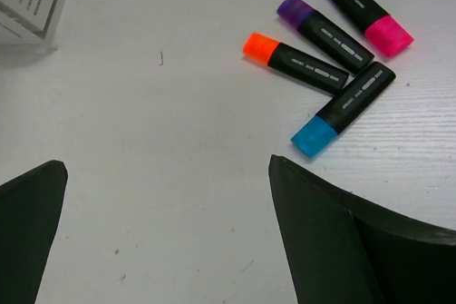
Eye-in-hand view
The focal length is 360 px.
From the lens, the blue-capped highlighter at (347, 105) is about 314 mm away.
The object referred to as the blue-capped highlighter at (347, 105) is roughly 104 mm long.
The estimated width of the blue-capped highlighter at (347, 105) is 26 mm.
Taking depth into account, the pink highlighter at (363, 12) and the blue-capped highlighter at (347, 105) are 93 mm apart.
